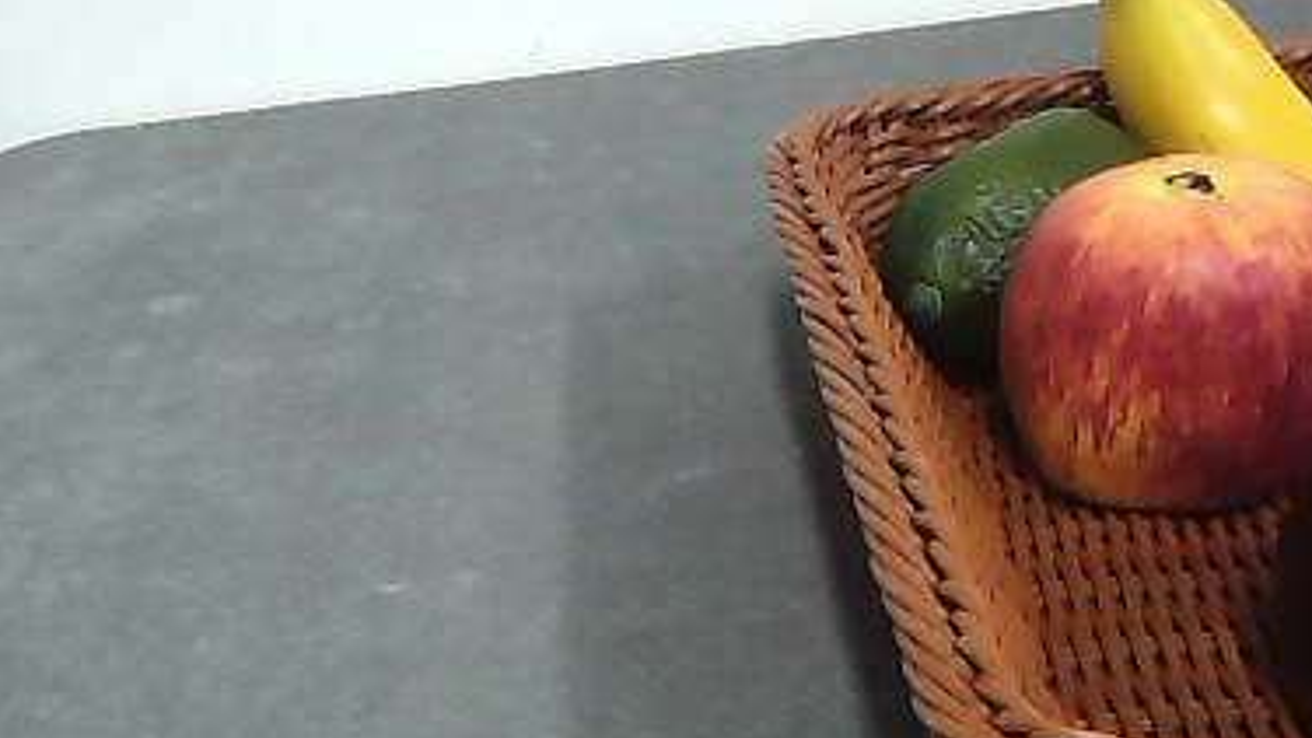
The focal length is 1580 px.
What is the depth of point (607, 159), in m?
0.61
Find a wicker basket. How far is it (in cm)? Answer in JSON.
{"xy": [1086, 655], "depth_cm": 30.7}
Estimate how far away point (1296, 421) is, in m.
0.32
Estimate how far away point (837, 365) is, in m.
0.32
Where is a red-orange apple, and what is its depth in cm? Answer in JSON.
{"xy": [1180, 306], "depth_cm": 30.7}
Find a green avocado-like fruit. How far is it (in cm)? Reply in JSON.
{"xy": [963, 218], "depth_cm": 37.7}
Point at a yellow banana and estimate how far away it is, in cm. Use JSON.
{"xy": [1194, 82], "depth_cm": 38.2}
